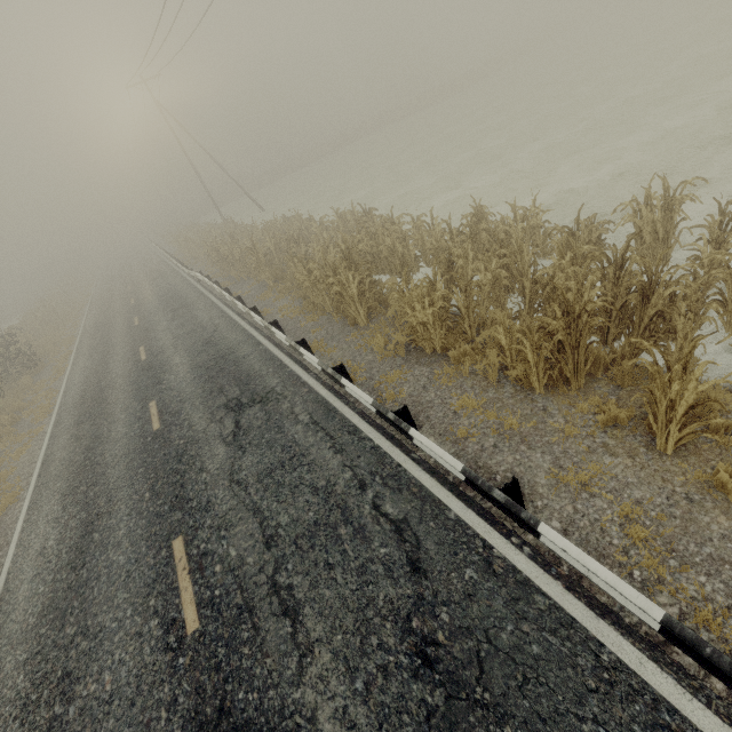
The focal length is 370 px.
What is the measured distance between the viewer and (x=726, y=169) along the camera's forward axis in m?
10.1

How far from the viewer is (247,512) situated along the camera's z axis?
19.9 feet

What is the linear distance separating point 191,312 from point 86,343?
814 centimetres

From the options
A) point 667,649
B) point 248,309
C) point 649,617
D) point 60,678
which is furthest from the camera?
point 248,309

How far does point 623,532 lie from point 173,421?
9486mm

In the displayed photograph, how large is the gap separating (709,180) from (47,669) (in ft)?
57.6

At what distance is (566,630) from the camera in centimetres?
352

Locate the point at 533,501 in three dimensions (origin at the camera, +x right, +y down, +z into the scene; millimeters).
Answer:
(2166, 1752, 4730)

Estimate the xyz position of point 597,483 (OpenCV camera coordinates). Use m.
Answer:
(2.88, 1.46, 4.55)

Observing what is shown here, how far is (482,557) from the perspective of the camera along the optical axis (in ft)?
14.1

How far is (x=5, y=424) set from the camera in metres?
15.3

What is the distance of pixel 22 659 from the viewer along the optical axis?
5.63m

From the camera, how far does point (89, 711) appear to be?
4.57 meters

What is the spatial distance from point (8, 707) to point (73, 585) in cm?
159

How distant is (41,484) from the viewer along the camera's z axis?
32.0 feet

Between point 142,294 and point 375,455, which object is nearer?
point 375,455

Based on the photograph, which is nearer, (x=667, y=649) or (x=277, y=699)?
(x=667, y=649)

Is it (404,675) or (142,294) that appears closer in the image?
(404,675)

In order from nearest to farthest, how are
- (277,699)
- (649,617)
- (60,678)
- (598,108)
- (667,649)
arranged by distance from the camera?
(649,617) < (667,649) < (277,699) < (60,678) < (598,108)

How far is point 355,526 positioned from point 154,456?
5741 millimetres

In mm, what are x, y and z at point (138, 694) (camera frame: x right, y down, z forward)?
(-2782, 4029, 4484)

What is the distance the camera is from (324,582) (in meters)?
4.70
